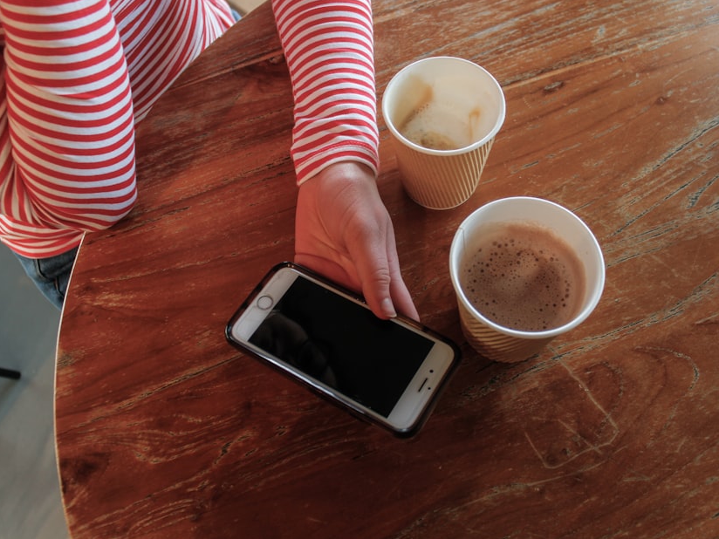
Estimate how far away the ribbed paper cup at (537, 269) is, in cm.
45.9
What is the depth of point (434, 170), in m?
0.546
